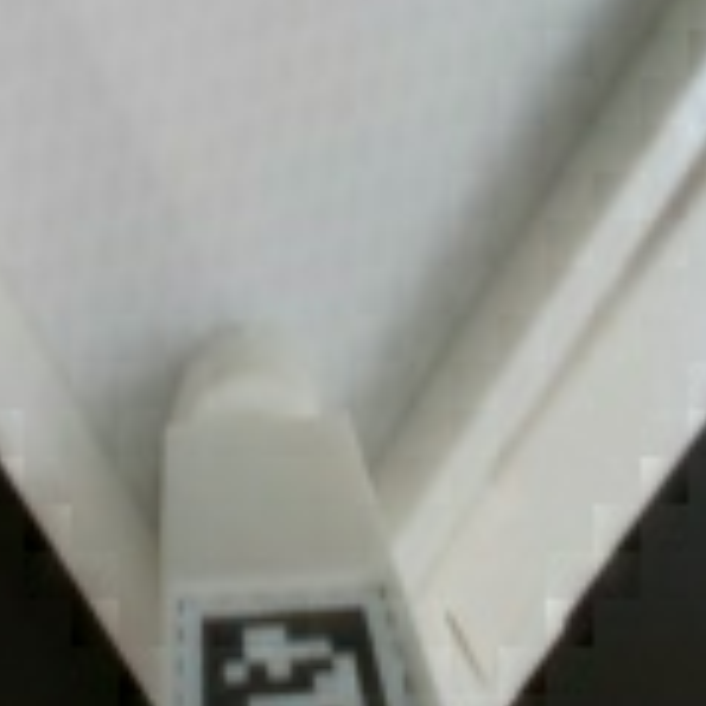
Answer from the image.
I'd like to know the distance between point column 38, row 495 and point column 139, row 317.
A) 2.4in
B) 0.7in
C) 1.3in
C) 1.3in
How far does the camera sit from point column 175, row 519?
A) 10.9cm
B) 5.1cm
A) 10.9cm
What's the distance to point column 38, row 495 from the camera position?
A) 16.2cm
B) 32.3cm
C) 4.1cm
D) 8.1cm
A) 16.2cm
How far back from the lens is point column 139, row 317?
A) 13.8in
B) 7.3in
B) 7.3in
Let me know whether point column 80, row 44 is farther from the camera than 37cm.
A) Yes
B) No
B) No
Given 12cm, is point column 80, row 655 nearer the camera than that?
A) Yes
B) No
B) No
